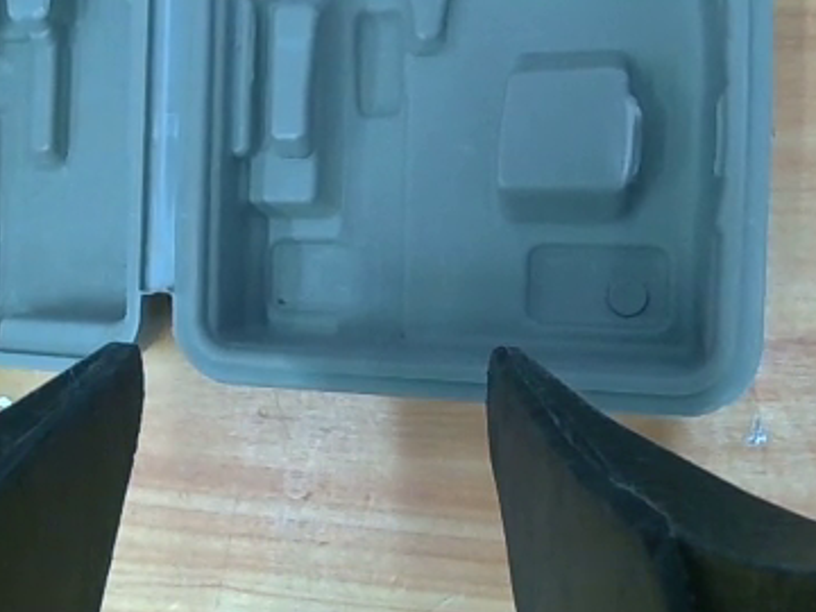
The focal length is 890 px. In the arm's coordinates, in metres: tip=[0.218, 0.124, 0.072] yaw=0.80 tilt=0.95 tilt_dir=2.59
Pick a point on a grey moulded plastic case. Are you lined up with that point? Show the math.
Grey moulded plastic case: at (347, 35)
Where the gripper would land if lowered vertically: (370, 356)
Offset right in the image ≈ -0.008 m
Offset up in the image ≈ 0.072 m
Image right, in the arm's axes = (cos(yaw), sin(yaw)) = (cos(0.80), sin(0.80)) = (0.697, 0.717)
Image up, in the arm's axes = (-sin(yaw), cos(yaw)) = (-0.717, 0.697)
Move = offset right × image right + offset up × image up = -0.008 × (0.697, 0.717) + 0.072 × (-0.717, 0.697) = (-0.057, 0.044) m
Goal = tip + move = (0.218, 0.124) + (-0.057, 0.044) = (0.161, 0.168) m
Distance to move = √((-0.057)² + 0.044²) = 0.072 m
Lined up (within 0.02 m)? 0.072 ≥ 0.02, so no
